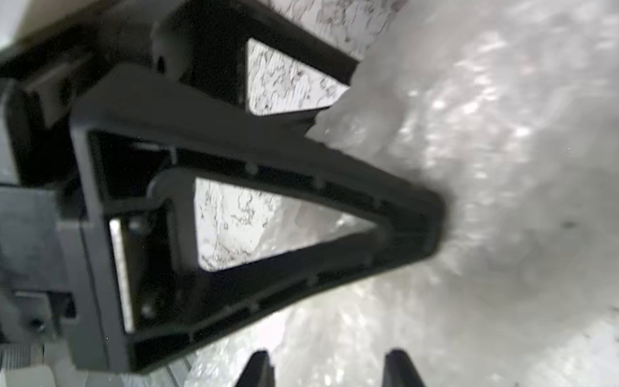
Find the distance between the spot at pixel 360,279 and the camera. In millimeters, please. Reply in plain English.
In camera coordinates, the spot at pixel 360,279 has a depth of 112 mm.
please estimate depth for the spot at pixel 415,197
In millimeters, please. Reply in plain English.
The spot at pixel 415,197 is at a depth of 104 mm.
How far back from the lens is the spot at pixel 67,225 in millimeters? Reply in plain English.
In this image, the depth of the spot at pixel 67,225 is roughly 92 mm.
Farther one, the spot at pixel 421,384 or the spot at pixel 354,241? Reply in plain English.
Of the spot at pixel 421,384 and the spot at pixel 354,241, the camera is farther from the spot at pixel 354,241.
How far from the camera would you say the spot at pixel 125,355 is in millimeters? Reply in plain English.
The image puts the spot at pixel 125,355 at a depth of 104 mm.
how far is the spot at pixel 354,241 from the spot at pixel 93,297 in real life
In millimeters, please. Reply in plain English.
The direct distance between the spot at pixel 93,297 and the spot at pixel 354,241 works out to 58 mm.
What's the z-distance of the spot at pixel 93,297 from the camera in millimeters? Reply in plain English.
The spot at pixel 93,297 has a depth from the camera of 100 mm.
